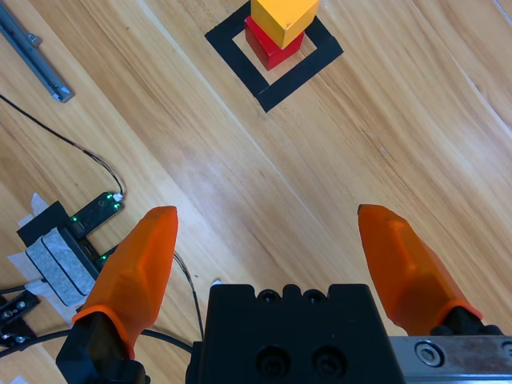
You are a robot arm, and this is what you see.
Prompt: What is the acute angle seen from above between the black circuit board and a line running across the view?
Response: 36°

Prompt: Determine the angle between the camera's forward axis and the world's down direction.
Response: 2°

